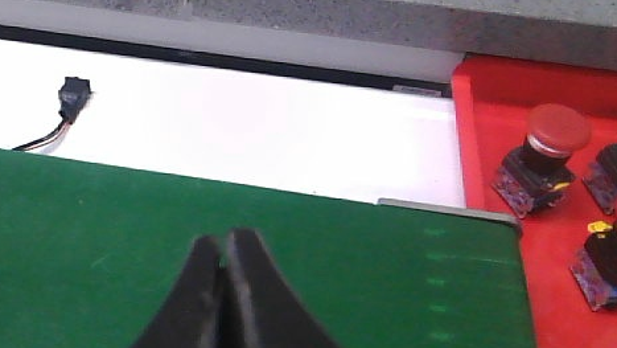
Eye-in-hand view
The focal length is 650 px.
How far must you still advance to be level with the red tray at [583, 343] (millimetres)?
Looks like 216 millimetres.
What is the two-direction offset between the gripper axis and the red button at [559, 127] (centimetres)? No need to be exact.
It's 20 centimetres to the right and 8 centimetres down in the gripper's frame.
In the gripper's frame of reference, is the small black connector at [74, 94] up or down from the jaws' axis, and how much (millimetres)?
Move the gripper 100 millimetres down.
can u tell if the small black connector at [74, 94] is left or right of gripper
The answer is left.
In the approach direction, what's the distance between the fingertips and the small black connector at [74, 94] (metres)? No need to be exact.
0.38 metres or so.
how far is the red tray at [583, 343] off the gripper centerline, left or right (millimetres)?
It's 209 millimetres to the right.
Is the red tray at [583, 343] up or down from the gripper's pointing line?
In the gripper frame, pointing straight at the red tray at [583, 343] requires the gripper to move down.
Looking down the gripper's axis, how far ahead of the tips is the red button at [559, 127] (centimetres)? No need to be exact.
Around 28 centimetres to go.
